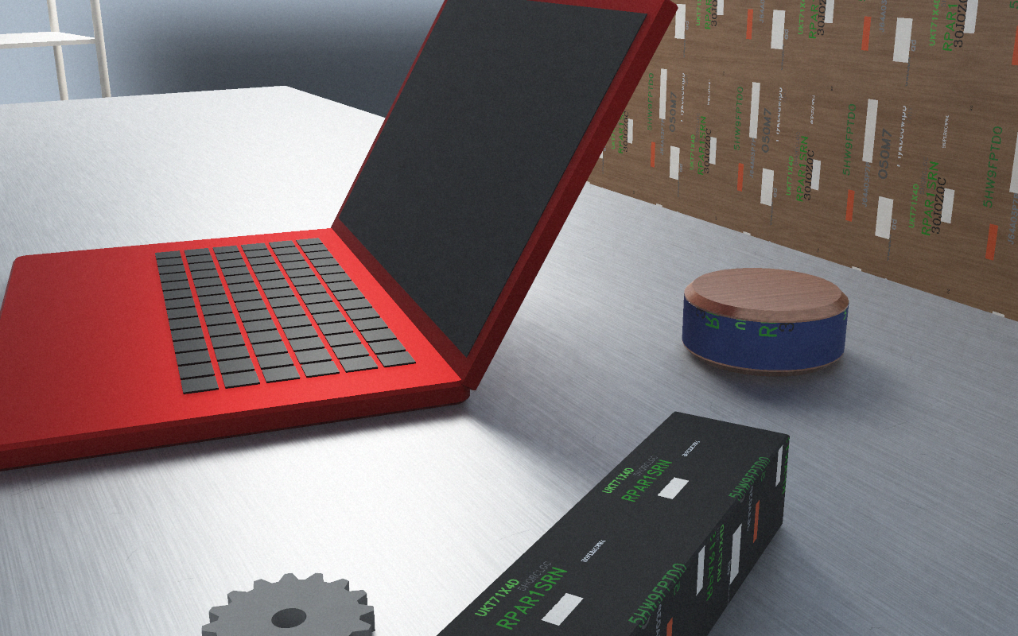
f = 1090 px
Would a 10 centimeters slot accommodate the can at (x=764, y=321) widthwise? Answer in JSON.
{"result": true}
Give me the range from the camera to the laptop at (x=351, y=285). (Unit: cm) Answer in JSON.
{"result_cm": 66.4}
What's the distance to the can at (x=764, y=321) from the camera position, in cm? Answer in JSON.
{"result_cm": 54.1}
